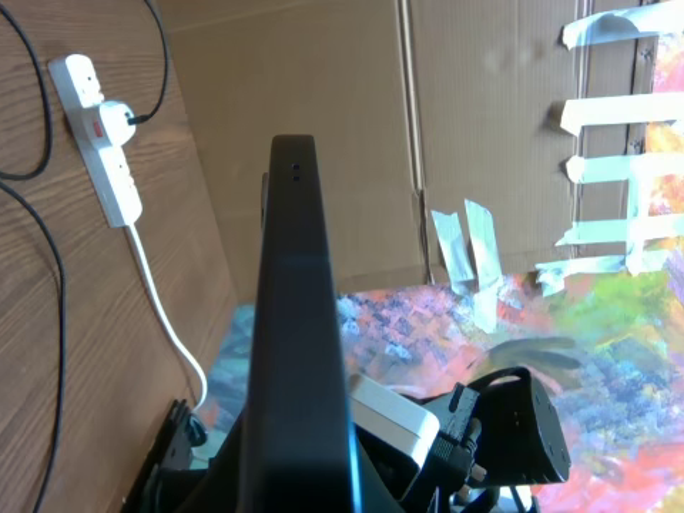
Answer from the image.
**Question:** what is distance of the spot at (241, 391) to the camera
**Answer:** Its depth is about 1128 mm.

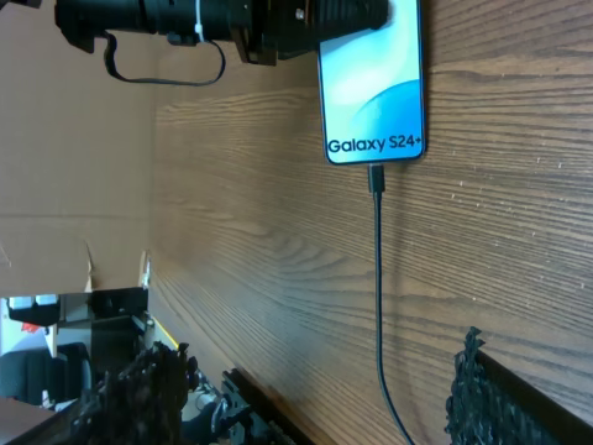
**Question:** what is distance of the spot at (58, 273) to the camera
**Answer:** Its depth is about 777 mm.

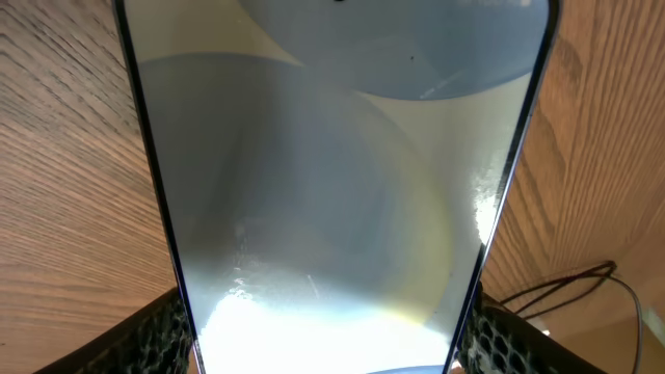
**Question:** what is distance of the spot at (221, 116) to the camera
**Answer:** Its depth is about 66 mm.

